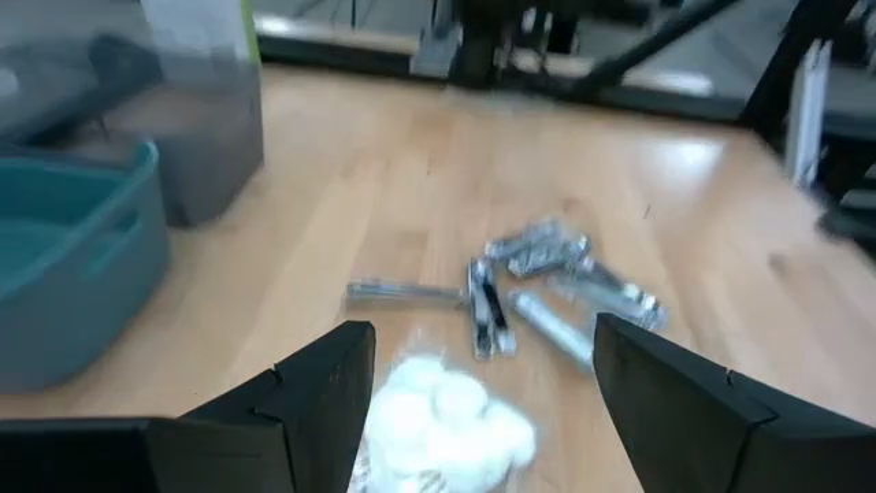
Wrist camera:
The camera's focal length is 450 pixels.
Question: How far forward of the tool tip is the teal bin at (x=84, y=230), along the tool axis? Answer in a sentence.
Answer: The along-axis distance from the fingertips to the teal bin at (x=84, y=230) works out to 0.098 m.

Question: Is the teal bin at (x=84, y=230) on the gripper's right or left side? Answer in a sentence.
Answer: To center on the teal bin at (x=84, y=230), the arm must translate left.

